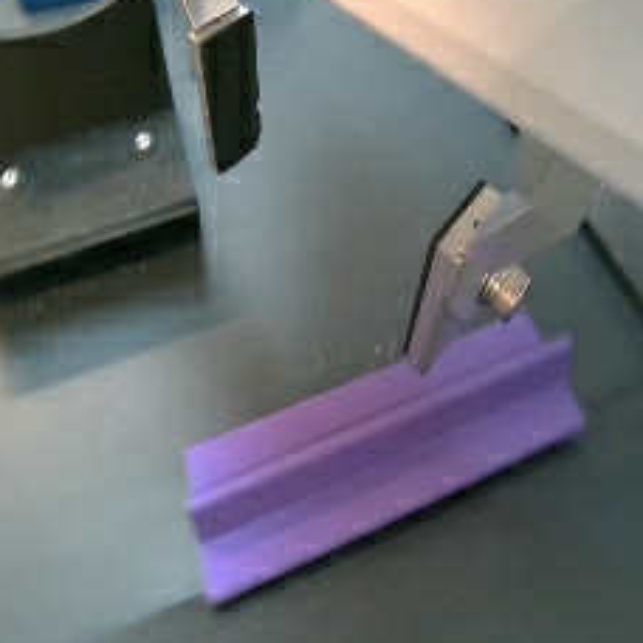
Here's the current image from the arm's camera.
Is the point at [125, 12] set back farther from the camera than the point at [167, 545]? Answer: Yep.
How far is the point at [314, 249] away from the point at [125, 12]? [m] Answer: 0.14
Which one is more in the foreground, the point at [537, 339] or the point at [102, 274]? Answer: point at [537, 339]
